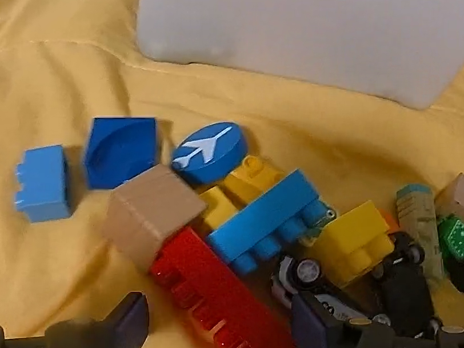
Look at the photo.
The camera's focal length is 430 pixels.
**Can you estimate how wide the yellow brick at [355, 243] actually is, in cm? Round it. Tell me briefly.**
Probably around 3cm.

**Point to a black toy car, then give the depth in cm.**
[403, 286], 18cm

**Can you see the wooden cube?**
Yes

**Give the pixel coordinates of the long red brick.**
[235, 314]

